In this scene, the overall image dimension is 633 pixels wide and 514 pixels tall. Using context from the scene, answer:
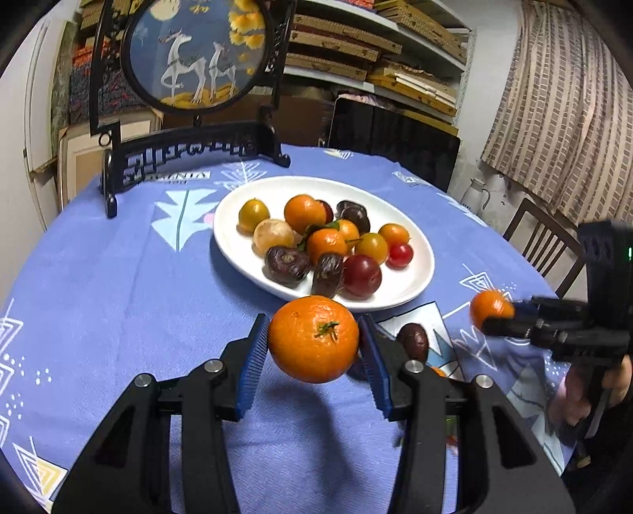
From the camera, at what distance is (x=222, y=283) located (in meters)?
0.218

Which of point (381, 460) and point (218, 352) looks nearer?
point (381, 460)

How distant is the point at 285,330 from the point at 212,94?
45.9cm

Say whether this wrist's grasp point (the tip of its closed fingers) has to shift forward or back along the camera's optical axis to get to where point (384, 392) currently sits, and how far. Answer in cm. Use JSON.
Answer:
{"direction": "back", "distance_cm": 6.3}

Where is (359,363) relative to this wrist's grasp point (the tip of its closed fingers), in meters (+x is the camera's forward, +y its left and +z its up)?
(0.033, -0.034, -0.040)

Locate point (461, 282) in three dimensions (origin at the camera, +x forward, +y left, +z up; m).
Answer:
(0.296, -0.209, -0.031)

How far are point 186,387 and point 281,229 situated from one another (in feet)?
0.627

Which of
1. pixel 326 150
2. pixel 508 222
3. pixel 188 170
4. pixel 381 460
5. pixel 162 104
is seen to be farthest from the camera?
pixel 508 222

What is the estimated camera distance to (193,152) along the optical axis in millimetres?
399

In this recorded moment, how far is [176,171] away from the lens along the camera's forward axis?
39.9cm

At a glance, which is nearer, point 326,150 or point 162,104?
point 162,104

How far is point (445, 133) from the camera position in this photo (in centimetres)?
129.9

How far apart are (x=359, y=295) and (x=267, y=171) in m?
0.369

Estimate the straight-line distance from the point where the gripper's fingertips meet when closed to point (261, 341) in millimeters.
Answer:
35

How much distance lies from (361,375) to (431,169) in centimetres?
163.8

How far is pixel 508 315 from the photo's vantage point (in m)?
0.141

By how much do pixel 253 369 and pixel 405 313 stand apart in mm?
189

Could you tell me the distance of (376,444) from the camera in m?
0.126

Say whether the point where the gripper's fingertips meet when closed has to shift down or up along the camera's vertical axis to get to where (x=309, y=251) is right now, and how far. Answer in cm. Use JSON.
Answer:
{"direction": "up", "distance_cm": 4.3}

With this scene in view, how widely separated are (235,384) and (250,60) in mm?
538

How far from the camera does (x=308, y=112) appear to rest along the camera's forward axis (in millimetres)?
1106

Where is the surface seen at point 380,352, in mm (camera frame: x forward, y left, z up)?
(88, -26, -36)

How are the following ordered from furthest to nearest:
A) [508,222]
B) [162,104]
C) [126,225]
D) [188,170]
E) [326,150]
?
[508,222], [326,150], [188,170], [162,104], [126,225]

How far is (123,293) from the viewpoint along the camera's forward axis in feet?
0.582

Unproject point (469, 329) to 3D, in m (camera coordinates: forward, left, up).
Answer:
(0.228, -0.178, -0.078)

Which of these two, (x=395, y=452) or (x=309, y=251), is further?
(x=309, y=251)

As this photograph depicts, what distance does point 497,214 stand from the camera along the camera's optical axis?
1260 mm
